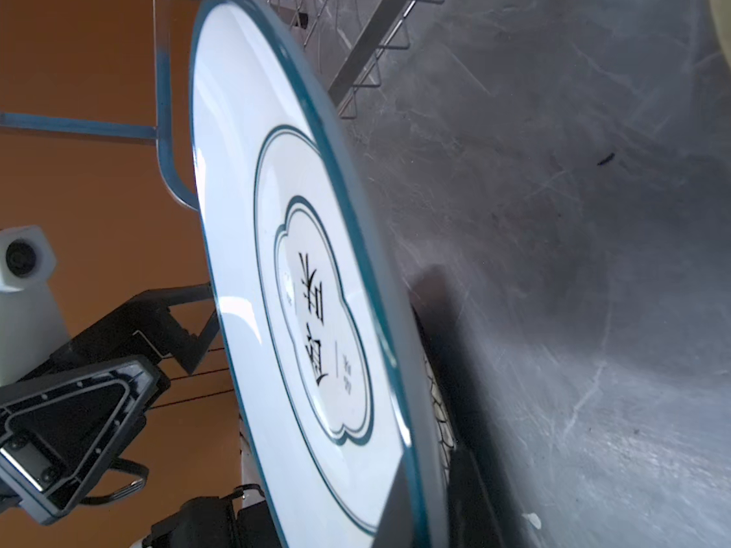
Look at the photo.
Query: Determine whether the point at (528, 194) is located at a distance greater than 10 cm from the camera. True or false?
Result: True.
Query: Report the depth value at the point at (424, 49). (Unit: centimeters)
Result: 29.9 cm.
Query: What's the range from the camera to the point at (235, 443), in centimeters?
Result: 88.8 cm.
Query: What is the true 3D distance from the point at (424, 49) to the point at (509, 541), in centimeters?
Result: 30.1 cm.
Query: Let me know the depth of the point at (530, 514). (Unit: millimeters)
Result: 243 mm.
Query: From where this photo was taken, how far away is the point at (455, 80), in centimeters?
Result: 27.0 cm.
